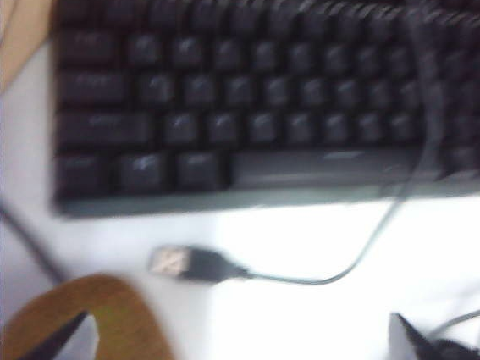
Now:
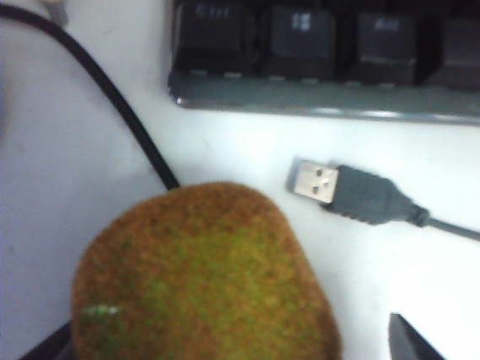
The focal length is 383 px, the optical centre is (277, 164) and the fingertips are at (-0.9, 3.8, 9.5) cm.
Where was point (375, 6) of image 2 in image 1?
[190, 147]
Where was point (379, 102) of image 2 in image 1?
[205, 202]
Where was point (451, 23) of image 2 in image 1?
[236, 154]
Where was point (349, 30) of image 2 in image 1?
[174, 163]
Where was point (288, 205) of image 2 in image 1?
[149, 281]
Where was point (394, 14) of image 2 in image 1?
[204, 152]
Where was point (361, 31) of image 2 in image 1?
[180, 164]
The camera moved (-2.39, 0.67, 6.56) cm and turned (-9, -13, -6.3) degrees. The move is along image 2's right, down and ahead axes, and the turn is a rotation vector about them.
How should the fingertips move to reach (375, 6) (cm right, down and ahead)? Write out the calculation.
Same point in image 1: (190, 147)
Lens distortion: small
With the camera's turn undone = (190, 147) rotated by (9, 13, 6.3) degrees = (283, 82)
Shift in x = 283 - 375 = -92 px
Pixels from centre = 283 - 277 = 6 px
Depth = (focal length · move right - pixels from centre · move ahead) / shift = (383 · (-2.39) - 6 · 6.56) / (-92) = (-915.37 - 39.36) / (-92) = -954.73 / (-92) = 10.4 cm
Right of the camera = (x - centre x) · depth / focal length = (375 - 277) · 10.4 / 383 = 2.7 cm
Down from the camera = (y - centre y) · depth / focal length = (6 - 164) · 10.4 / 383 = -4.3 cm
From the fingertips = (right, down, depth) - fingertips = (2.7, -4.3, 10.4) - (-0.9, 3.8, 9.5) = (3.6, -8.1, 0.9) cm
If I closed now, would that point be between the fingertips? no
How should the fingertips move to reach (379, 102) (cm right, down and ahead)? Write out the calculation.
Same point in image 1: (205, 202)
Lens distortion: small
With the camera's turn undone = (205, 202) rotated by (9, 13, 6.3) degrees = (292, 138)
Shift in x = 292 - 379 = -87 px
Pixels from centre = 292 - 277 = 15 px
Depth = (focal length · move right - pixels from centre · move ahead) / shift = (383 · (-2.39) - 15 · 6.56) / (-87) = (-915.37 - 98.4) / (-87) = -1013.77 / (-87) = 11.7 cm
Right of the camera = (x - centre x) · depth / focal length = (379 - 277) · 11.7 / 383 = 3.1 cm
Down from the camera = (y - centre y) · depth / focal length = (102 - 164) · 11.7 / 383 = -1.9 cm
From the fingertips = (right, down, depth) - fingertips = (3.1, -1.9, 11.7) - (-0.9, 3.8, 9.5) = (4.0, -5.7, 2.2) cm
If I closed now, would that point be between the fingertips? no
